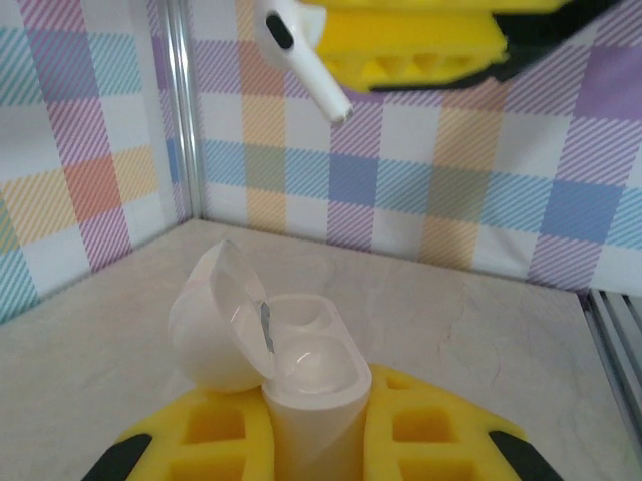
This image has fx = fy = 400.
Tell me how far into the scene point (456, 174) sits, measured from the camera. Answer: 62.2 cm
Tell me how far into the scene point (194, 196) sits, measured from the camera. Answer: 81.9 cm
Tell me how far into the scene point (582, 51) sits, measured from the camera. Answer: 50.3 cm
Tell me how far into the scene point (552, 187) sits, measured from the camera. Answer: 57.6 cm
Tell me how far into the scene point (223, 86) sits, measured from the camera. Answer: 71.9 cm
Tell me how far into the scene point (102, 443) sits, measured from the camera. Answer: 35.0 cm
